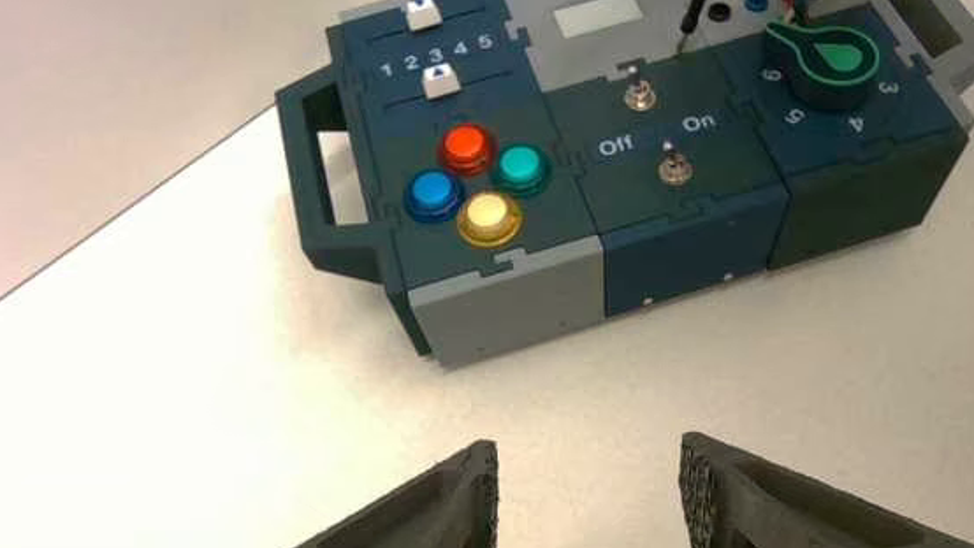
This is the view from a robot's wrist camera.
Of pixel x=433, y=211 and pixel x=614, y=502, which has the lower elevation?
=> pixel x=614, y=502
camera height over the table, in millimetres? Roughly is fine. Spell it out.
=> four hundred seven millimetres
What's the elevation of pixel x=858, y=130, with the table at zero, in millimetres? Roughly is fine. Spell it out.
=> eighty-six millimetres
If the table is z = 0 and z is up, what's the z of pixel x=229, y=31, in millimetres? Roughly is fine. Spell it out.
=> seventy-one millimetres
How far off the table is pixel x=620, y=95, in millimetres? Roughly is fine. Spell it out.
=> eighty-five millimetres
